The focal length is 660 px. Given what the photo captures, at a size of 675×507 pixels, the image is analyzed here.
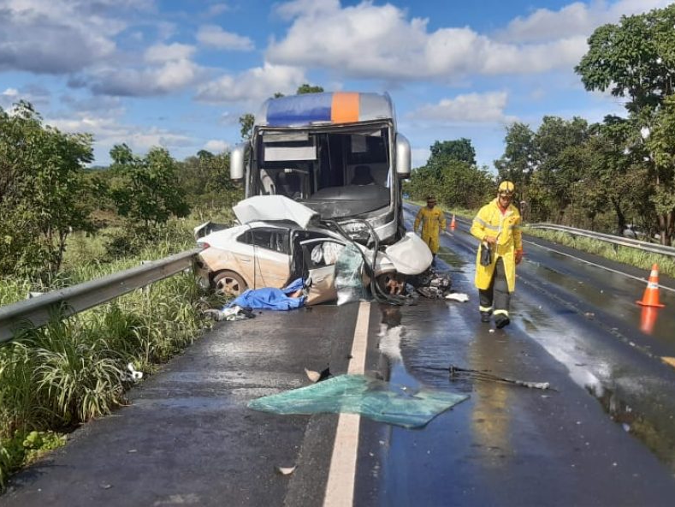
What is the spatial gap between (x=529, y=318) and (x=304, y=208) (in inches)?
154

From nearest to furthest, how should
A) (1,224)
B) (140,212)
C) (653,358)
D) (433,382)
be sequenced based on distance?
(433,382) < (653,358) < (1,224) < (140,212)

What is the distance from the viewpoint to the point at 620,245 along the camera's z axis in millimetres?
20557

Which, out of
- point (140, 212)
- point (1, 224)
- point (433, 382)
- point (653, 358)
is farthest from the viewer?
point (140, 212)

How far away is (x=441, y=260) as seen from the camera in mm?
17230

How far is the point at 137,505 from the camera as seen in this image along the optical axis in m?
3.40

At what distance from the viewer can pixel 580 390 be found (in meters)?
5.72

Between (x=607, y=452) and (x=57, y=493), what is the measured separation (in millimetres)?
3341

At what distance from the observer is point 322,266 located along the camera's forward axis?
417 inches

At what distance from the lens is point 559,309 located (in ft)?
33.2

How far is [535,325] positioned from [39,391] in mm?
6233

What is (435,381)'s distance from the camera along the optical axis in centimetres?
587

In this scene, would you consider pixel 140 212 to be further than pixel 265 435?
Yes

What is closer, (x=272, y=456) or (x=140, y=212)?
(x=272, y=456)

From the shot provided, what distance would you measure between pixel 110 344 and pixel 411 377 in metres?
2.79

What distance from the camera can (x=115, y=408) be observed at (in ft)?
16.4

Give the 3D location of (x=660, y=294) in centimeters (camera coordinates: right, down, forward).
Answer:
(611, 77, 1252)

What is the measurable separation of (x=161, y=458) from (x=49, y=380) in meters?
1.26

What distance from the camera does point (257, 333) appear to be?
7943mm

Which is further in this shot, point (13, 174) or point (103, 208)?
point (103, 208)

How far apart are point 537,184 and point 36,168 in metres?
37.5

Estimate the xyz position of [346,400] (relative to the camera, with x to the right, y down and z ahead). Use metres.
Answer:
(0.07, 1.16, 5.20)

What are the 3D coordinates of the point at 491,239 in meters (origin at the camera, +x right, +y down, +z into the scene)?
(2.01, -0.18, 8.59)
